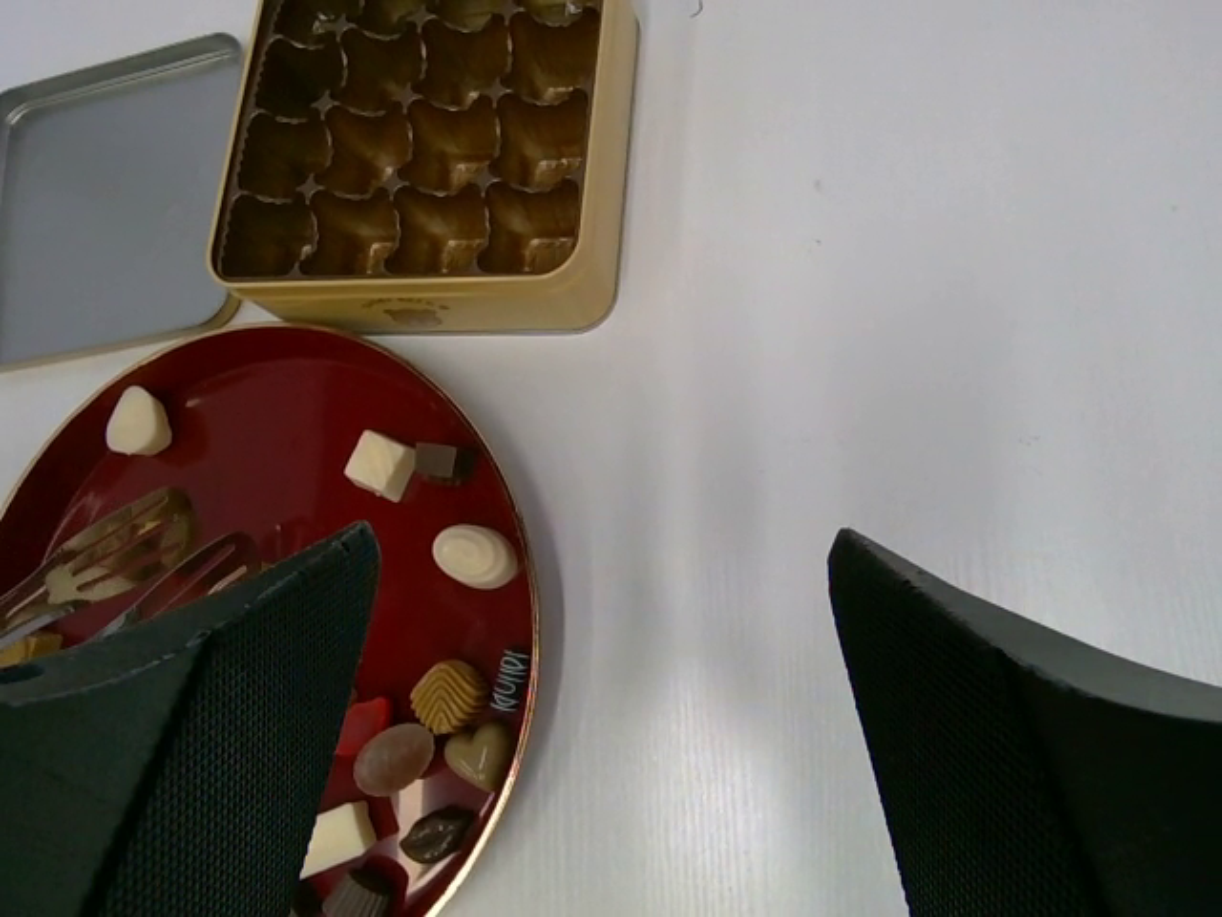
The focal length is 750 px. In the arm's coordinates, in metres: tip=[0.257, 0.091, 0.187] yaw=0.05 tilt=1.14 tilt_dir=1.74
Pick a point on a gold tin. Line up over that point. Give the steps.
Gold tin: at (426, 170)
Going straight down, the gripper lands at: (710, 602)
Error right in the image ~ -0.127 m
Error up in the image ~ 0.205 m
Image right, in the arm's axes = (cos(yaw), sin(yaw)) = (cos(0.05), sin(0.05)) = (0.999, 0.050)
Image up, in the arm's axes = (-sin(yaw), cos(yaw)) = (-0.050, 0.999)
Move = error right * image right + error up * image up = -0.127 * (0.999, 0.050) + 0.205 * (-0.050, 0.999) = (-0.137, 0.198) m
Target = tip + move = (0.257, 0.091) + (-0.137, 0.198) = (0.120, 0.289) m
Length of the move = sqrt((-0.137)**2 + 0.198**2) = 0.241 m
Lined up already (within 0.02 m)? 0.241 >= 0.02, so no
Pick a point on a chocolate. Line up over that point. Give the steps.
Chocolate: at (440, 835)
Going straight down, the gripper lands at: (710, 602)
Error right in the image ~ -0.112 m
Error up in the image ~ -0.095 m
Image right, in the arm's axes = (cos(yaw), sin(yaw)) = (cos(0.05), sin(0.05)) = (0.999, 0.050)
Image up, in the arm's axes = (-sin(yaw), cos(yaw)) = (-0.050, 0.999)
Move = error right * image right + error up * image up = -0.112 * (0.999, 0.050) + (-0.095) * (-0.050, 0.999) = (-0.107, -0.101) m
Target = tip + move = (0.257, 0.091) + (-0.107, -0.101) = (0.150, -0.010) m
Length of the move = sqrt((-0.107)**2 + (-0.101)**2) = 0.147 m
Lined up already (within 0.02 m)? 0.147 >= 0.02, so no
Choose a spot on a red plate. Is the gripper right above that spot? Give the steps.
Red plate: at (270, 405)
Going straight down, the gripper lands at: (710, 602)
Error right in the image ~ -0.220 m
Error up in the image ~ 0.100 m
Image right, in the arm's axes = (cos(yaw), sin(yaw)) = (cos(0.05), sin(0.05)) = (0.999, 0.050)
Image up, in the arm's axes = (-sin(yaw), cos(yaw)) = (-0.050, 0.999)
Move = error right * image right + error up * image up = -0.220 * (0.999, 0.050) + 0.100 * (-0.050, 0.999) = (-0.225, 0.089) m
Target = tip + move = (0.257, 0.091) + (-0.225, 0.089) = (0.032, 0.180) m
Length of the move = sqrt((-0.225)**2 + 0.089**2) = 0.242 m
Lined up (within 0.02 m)? 0.242 >= 0.02, so no
